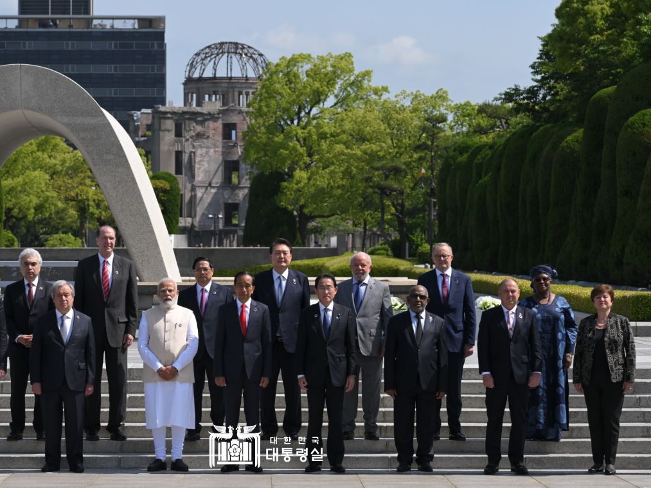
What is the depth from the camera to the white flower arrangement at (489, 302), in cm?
2550.0
